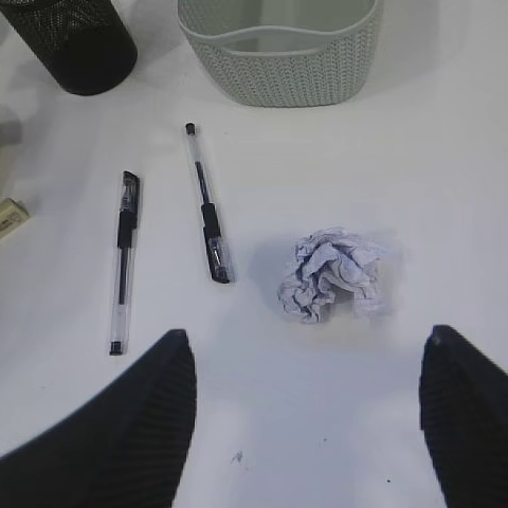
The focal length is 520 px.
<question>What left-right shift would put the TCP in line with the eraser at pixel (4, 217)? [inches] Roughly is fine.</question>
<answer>9 in left</answer>
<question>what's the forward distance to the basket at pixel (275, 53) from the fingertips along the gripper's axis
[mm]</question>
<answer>Around 284 mm</answer>
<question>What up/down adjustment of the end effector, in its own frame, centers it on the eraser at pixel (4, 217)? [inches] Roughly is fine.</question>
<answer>3 in down</answer>
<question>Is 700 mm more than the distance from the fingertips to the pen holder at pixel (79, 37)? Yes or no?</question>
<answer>Yes</answer>
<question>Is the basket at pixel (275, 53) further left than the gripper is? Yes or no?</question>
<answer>Yes</answer>
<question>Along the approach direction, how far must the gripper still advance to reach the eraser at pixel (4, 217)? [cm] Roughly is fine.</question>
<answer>Around 29 cm</answer>
